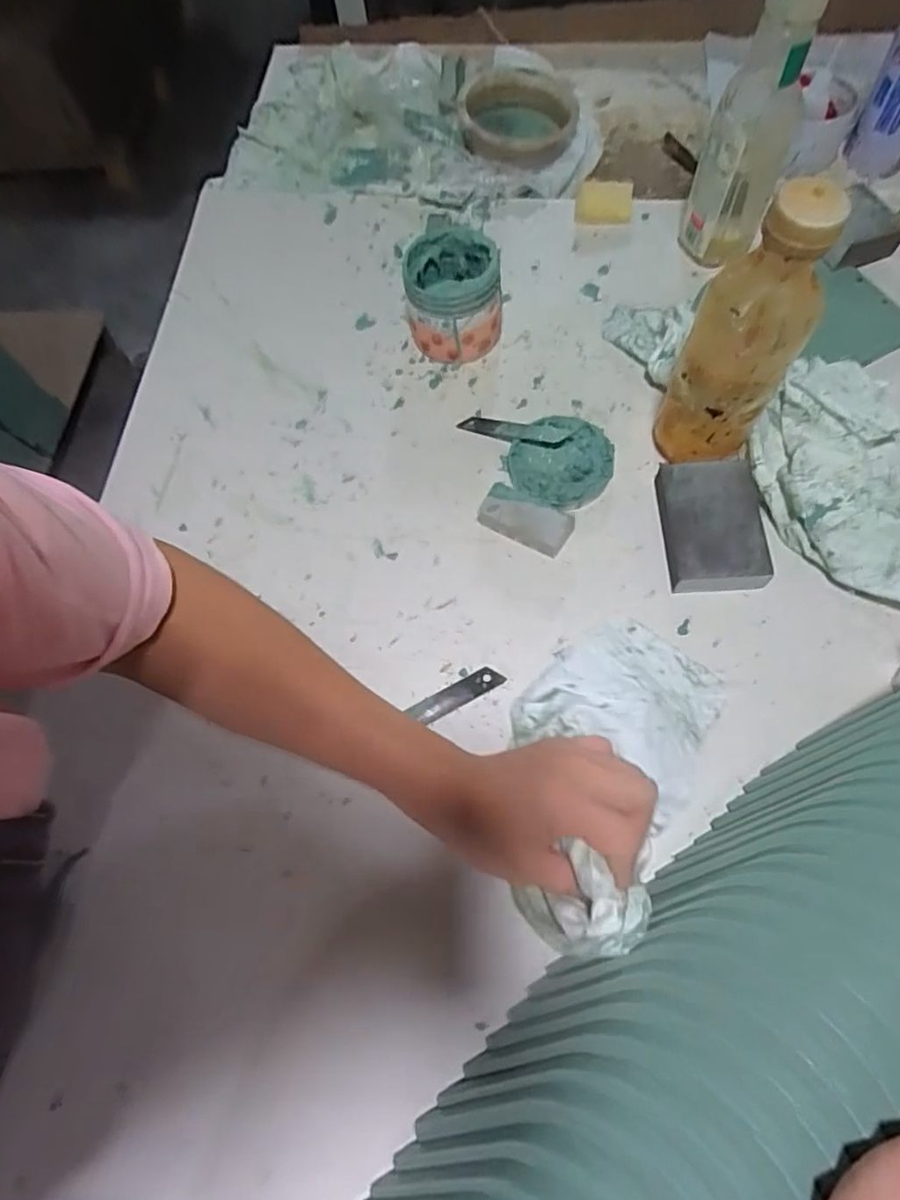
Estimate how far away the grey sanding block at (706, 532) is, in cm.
47.2
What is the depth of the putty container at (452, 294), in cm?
54.2
